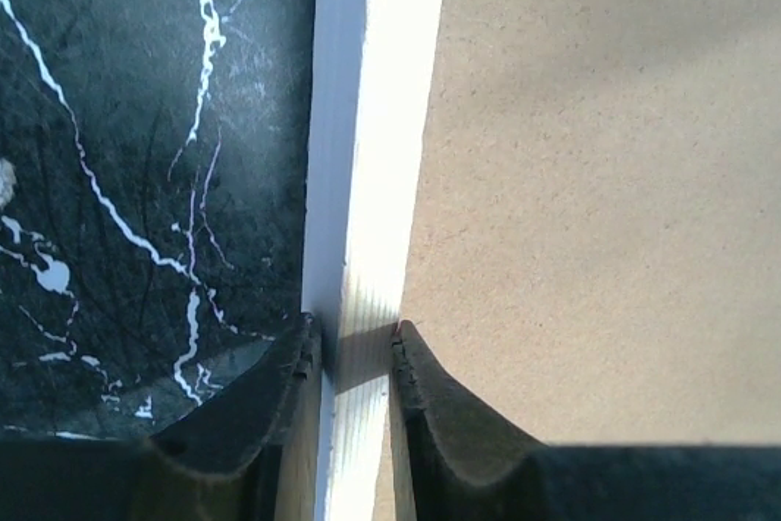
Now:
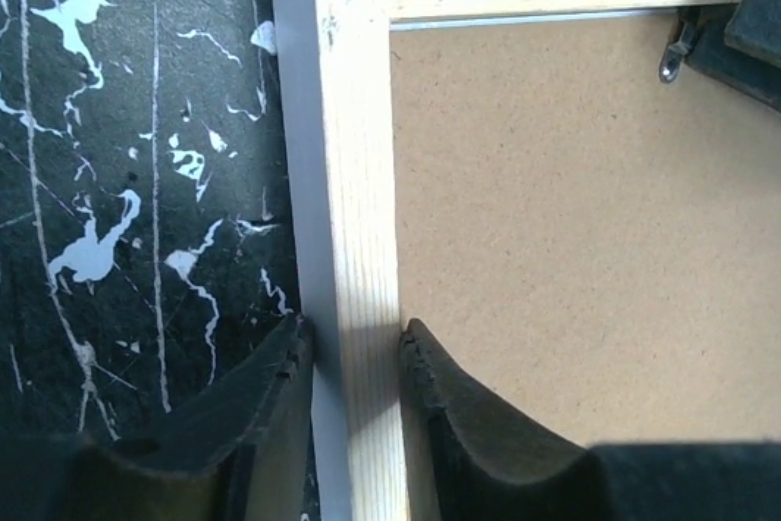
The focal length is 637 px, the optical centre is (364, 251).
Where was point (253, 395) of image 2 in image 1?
on the gripper
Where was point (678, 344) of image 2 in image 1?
out of view
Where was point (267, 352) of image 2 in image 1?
on the gripper
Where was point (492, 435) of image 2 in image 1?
on the gripper
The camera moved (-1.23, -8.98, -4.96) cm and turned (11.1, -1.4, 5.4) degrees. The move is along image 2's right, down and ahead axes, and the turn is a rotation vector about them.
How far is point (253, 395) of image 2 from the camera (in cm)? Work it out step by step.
In image 1: it moves with the camera, so can't triangulate
Depth ≈ 9.4 cm
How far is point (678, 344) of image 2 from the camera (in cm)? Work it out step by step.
In image 1: out of view, so can't triangulate
Depth ≈ 22.0 cm
